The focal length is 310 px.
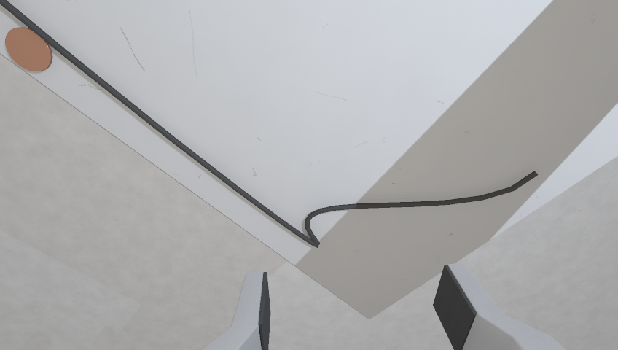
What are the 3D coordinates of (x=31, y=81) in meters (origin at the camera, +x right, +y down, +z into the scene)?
(-0.804, -0.272, 0.888)

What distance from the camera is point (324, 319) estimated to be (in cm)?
140.0

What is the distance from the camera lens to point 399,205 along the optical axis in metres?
0.24

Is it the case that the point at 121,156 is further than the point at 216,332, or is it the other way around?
the point at 216,332

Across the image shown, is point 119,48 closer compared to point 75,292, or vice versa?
point 119,48

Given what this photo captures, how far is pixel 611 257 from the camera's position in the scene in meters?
1.31

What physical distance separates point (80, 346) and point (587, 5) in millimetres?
1948

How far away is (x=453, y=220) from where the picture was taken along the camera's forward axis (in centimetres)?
25.4

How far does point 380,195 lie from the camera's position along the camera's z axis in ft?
0.79

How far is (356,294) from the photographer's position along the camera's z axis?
28.7 centimetres

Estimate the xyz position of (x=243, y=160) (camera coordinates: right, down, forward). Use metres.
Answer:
(-0.048, -0.010, 0.221)

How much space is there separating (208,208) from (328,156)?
97.1 cm

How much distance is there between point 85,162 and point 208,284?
64.2 centimetres

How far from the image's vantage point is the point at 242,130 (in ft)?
0.69

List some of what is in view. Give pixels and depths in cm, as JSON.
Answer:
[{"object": "coin", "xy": [28, 49], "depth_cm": 18.1}]

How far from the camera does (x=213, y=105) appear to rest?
20.2 centimetres

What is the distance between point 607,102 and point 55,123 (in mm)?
1237

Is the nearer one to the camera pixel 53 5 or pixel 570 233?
pixel 53 5
